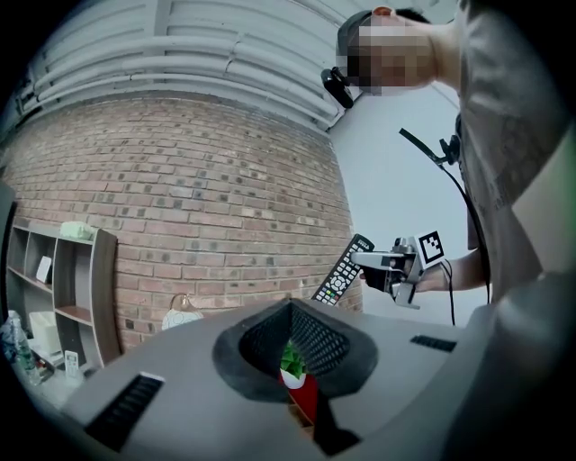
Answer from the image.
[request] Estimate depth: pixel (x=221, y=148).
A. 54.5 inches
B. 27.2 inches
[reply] B.
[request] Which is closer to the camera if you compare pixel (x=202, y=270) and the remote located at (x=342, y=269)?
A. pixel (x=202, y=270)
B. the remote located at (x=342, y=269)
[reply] B.
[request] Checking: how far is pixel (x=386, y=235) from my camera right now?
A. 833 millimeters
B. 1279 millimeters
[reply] A.
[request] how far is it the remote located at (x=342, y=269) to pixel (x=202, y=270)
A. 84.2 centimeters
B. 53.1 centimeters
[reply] B.
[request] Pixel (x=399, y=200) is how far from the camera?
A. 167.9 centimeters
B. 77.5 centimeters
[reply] B.
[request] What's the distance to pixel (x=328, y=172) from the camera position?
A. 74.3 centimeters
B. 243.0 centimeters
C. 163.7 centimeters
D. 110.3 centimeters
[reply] D.
